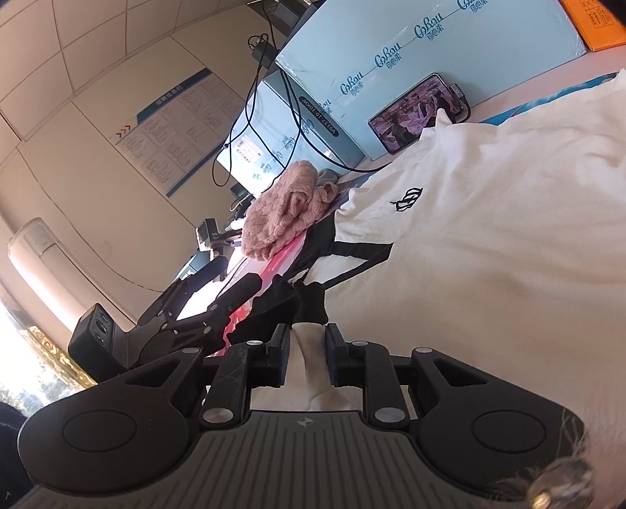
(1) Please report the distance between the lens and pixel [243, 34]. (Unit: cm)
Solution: 246.0 centimetres.
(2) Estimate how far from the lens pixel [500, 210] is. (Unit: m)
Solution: 0.169 metres.
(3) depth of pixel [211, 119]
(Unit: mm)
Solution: 2281 millimetres.
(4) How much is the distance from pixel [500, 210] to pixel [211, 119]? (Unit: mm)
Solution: 2613 millimetres.
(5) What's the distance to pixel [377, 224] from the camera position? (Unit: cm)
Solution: 30.4 centimetres.
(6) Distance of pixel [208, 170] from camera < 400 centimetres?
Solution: Yep.
